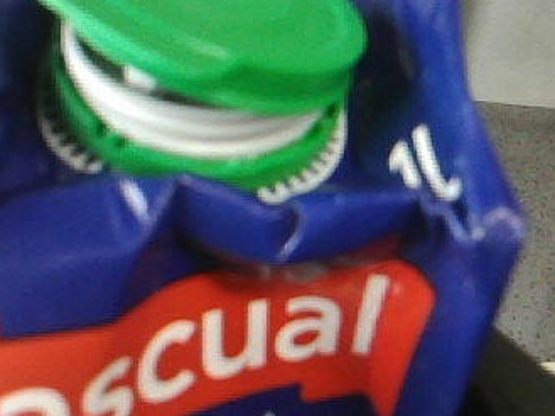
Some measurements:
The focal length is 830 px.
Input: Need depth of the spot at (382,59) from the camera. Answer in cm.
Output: Looks like 8.0 centimeters.
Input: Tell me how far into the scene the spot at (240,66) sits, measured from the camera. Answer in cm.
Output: About 6.7 centimeters from the camera.
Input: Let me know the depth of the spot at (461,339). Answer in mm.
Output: The depth is 73 millimeters.
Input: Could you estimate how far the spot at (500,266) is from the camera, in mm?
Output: It's 68 millimeters away.
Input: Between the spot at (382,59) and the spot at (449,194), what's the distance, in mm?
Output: roughly 18 millimeters
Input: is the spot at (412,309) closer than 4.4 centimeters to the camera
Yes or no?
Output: no
